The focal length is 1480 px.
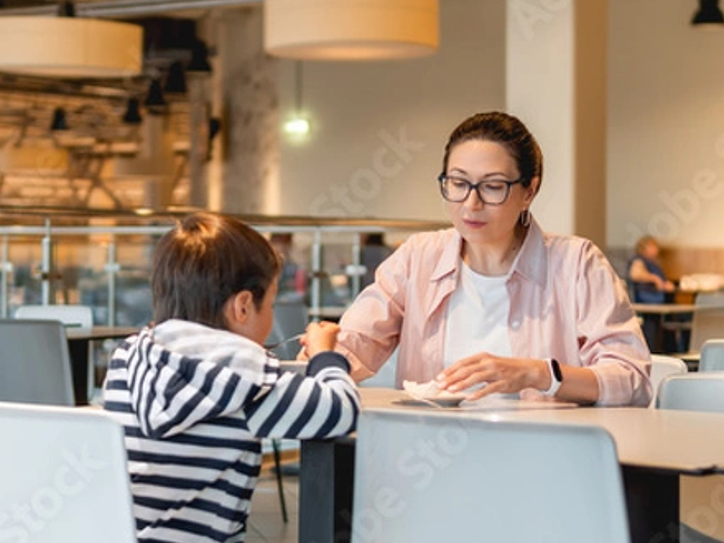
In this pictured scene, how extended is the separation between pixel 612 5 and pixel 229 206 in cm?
478

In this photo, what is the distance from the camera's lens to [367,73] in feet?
48.4

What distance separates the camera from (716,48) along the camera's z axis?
41.8 feet

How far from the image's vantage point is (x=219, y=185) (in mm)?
15999

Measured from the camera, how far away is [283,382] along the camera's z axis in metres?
1.97

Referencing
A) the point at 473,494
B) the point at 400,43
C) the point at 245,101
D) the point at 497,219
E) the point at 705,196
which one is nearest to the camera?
the point at 473,494

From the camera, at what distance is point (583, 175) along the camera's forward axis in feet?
25.4

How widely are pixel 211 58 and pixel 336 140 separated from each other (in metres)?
1.95

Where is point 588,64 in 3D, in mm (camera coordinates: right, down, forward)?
(1185, -1082, 7766)

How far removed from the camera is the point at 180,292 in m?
2.03

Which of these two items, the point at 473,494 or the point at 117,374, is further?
the point at 117,374

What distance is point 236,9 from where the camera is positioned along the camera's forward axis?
1544cm

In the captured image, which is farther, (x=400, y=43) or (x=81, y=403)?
(x=400, y=43)

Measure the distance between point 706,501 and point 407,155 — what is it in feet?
39.7

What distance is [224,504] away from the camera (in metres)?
1.96

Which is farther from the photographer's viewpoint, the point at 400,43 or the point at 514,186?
the point at 400,43

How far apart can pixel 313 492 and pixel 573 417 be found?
15.6 inches

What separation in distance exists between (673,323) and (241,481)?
8.42 m

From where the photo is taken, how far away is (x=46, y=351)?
4473 mm

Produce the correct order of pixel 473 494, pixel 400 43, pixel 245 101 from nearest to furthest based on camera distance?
pixel 473 494 < pixel 400 43 < pixel 245 101

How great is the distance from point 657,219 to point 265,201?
172 inches

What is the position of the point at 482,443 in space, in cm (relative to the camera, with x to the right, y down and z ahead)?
(14, 20, 168)

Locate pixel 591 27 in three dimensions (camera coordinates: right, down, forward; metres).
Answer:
(1.21, -1.28, 7.79)
